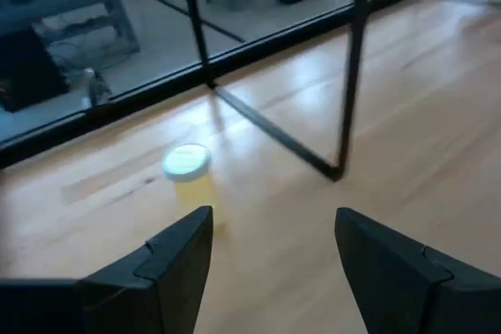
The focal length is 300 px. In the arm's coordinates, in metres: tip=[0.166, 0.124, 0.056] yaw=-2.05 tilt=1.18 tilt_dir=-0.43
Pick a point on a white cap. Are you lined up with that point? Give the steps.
White cap: at (186, 162)
Where the gripper would land if it went straight down: (289, 313)
Gap right in the picture ≈ -0.050 m
Gap up in the picture ≈ 0.059 m
Picture right, in the arm's axes = (cos(yaw), sin(yaw)) = (cos(-2.05), sin(-2.05)) = (-0.461, -0.887)
Picture up, in the arm's axes = (-sin(yaw), cos(yaw)) = (0.887, -0.461)
Move = gap right * picture right + gap up * picture up = -0.050 * (-0.461, -0.887) + 0.059 * (0.887, -0.461) = (0.075, 0.017) m
Target = tip + move = (0.166, 0.124) + (0.075, 0.017) = (0.241, 0.141) m
Length of the move = sqrt(0.075^2 + 0.017^2) = 0.077 m
Lined up (within 0.02 m)? 0.077 >= 0.02, so no
